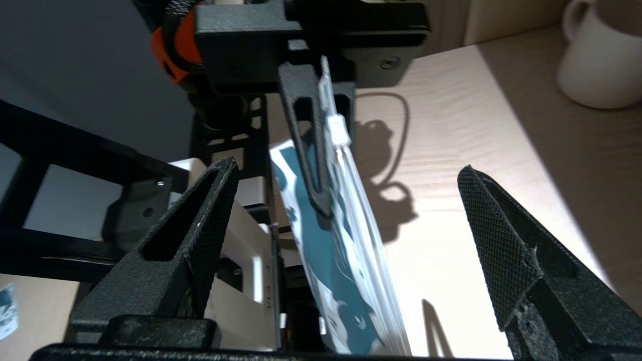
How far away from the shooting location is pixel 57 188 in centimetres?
23.2

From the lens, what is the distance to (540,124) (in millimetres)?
371

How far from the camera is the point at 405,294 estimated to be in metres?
0.313

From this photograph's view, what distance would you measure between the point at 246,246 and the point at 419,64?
1.138ft

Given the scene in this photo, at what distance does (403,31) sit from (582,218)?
0.270 m

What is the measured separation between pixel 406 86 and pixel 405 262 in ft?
0.813

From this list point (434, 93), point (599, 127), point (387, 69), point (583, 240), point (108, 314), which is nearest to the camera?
point (108, 314)

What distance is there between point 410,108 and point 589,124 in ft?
0.647

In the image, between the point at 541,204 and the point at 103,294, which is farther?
the point at 541,204

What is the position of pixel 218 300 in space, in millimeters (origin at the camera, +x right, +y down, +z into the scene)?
(-92, 107, 286)

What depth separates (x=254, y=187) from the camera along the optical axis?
0.526 metres

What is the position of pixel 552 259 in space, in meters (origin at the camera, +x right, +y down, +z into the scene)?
(0.059, 0.020, 0.082)

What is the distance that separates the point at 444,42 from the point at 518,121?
0.169m

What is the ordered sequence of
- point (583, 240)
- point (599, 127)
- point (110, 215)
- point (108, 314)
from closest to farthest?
point (108, 314), point (110, 215), point (583, 240), point (599, 127)

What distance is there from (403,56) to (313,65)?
6.0cm

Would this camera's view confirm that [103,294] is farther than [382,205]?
No

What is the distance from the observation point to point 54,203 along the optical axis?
0.226 m

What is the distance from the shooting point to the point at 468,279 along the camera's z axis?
307 mm

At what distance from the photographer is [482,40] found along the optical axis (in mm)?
457

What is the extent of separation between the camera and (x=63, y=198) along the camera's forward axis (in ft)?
0.763

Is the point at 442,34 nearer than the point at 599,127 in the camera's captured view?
No

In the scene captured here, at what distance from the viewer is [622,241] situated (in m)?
0.294

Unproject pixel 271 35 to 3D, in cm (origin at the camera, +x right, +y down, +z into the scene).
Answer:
(-2.7, -7.7, 17.3)
